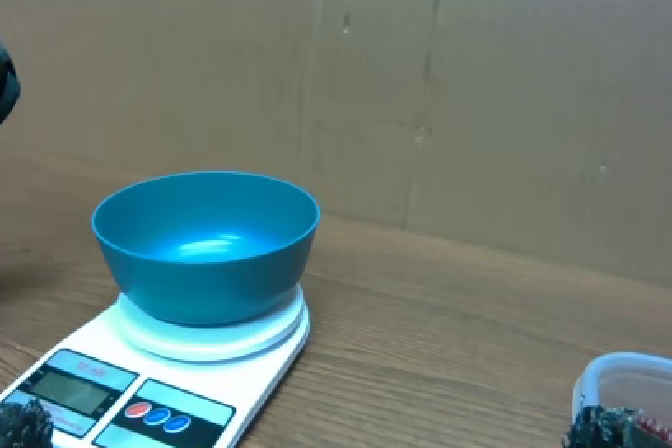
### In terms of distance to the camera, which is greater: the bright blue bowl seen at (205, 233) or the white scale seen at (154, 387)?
bright blue bowl

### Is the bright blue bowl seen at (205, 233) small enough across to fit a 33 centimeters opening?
Yes

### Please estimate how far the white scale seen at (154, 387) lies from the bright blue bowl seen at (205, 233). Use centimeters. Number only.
16.9

